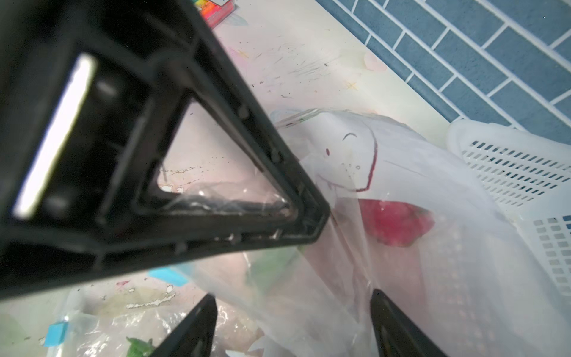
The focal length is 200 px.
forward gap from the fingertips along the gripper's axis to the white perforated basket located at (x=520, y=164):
17.8 centimeters
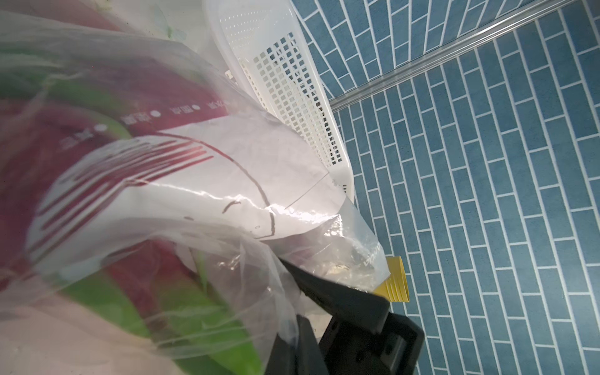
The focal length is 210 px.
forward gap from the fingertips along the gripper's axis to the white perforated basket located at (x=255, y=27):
35.3 centimeters
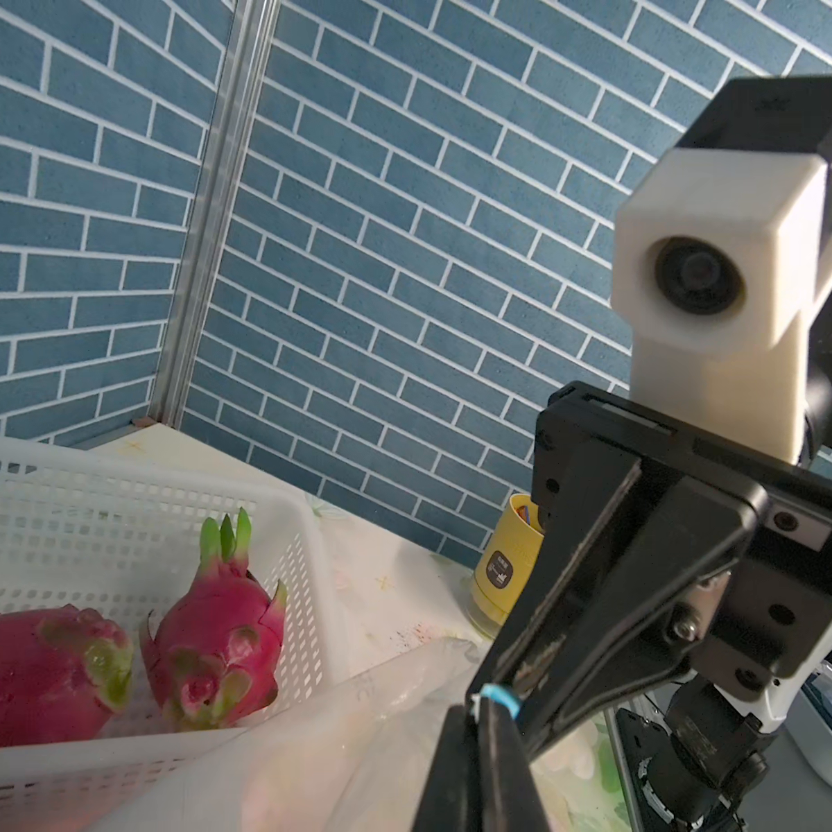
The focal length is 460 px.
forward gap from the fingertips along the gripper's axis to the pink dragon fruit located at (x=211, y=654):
15.7 centimeters
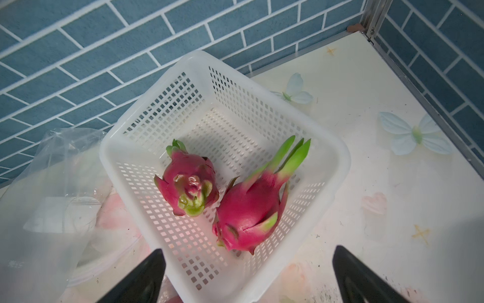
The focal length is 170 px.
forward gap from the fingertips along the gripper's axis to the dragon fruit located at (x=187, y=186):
14.7 centimeters
